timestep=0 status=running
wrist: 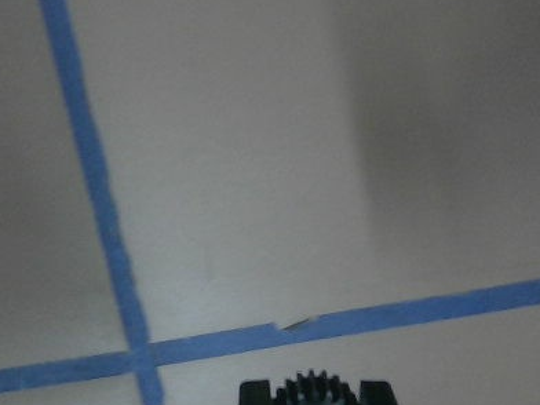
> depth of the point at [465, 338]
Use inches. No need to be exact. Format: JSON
{"value_in": 10}
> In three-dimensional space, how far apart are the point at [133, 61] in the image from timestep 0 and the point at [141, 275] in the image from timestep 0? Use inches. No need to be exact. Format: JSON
{"value_in": 3}
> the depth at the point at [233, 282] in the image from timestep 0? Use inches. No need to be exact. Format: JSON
{"value_in": 10}
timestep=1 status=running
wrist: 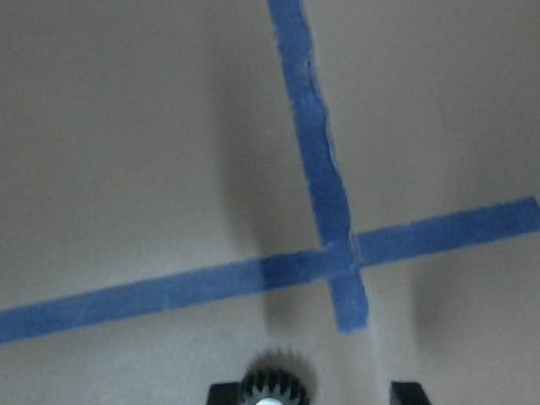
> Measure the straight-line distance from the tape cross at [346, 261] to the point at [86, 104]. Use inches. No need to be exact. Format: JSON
{"value_in": 3}
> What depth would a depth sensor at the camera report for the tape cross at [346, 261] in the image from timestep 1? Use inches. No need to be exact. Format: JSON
{"value_in": 7}
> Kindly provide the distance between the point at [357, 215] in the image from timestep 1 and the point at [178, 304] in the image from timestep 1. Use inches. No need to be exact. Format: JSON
{"value_in": 2}
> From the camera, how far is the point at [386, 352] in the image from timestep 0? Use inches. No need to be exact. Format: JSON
{"value_in": 10}
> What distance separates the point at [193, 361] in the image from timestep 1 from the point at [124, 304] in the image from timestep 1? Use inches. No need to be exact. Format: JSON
{"value_in": 1}
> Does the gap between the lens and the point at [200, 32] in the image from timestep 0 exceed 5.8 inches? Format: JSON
{"value": true}
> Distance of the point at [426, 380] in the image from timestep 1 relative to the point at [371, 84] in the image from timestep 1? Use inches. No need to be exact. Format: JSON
{"value_in": 3}
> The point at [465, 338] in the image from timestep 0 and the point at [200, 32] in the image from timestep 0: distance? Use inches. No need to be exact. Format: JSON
{"value_in": 6}
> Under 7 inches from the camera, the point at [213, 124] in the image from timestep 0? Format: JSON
{"value": false}
